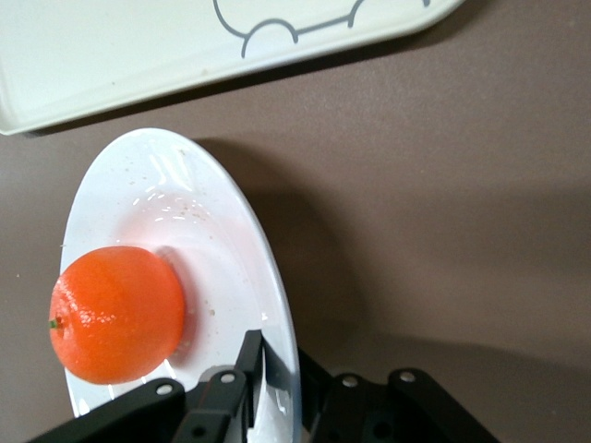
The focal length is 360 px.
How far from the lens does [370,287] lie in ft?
0.550

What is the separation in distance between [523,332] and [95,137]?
0.274 metres

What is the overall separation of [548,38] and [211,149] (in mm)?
156

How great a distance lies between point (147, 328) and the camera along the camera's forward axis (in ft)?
0.577

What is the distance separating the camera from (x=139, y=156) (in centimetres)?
17.3

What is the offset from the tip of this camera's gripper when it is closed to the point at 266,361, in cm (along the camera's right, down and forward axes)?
(-0.2, -0.5, -2.3)

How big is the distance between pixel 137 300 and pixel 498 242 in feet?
0.536

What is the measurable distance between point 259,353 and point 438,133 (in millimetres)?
113

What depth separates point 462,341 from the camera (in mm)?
152

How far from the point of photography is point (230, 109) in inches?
7.40

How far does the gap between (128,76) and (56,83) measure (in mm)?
81

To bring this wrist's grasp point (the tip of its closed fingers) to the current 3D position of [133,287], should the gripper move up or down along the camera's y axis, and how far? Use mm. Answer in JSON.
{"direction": "up", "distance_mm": 28}

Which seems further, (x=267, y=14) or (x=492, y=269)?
(x=267, y=14)

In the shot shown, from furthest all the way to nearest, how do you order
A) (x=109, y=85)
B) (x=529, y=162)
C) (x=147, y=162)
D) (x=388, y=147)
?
1. (x=109, y=85)
2. (x=147, y=162)
3. (x=388, y=147)
4. (x=529, y=162)

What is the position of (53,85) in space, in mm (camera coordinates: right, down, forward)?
(-178, -100, 257)

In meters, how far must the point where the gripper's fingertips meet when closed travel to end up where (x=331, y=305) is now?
0.037

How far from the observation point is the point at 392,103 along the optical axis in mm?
148

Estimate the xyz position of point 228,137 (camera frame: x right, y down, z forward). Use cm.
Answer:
(-3.7, -4.6, 19.2)

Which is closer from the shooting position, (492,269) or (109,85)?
(492,269)

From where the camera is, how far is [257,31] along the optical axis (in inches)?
6.63

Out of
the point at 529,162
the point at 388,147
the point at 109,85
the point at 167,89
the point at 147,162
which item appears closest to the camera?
the point at 529,162

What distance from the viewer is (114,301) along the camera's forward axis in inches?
6.62

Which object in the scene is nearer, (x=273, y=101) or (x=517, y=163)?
(x=517, y=163)

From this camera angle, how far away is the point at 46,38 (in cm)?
25.1

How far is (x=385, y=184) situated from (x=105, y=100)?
18.8 cm

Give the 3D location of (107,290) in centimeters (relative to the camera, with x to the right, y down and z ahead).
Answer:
(-9.0, 3.2, 16.9)

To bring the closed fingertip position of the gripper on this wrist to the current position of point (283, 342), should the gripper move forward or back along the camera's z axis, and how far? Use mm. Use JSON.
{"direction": "back", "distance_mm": 35}
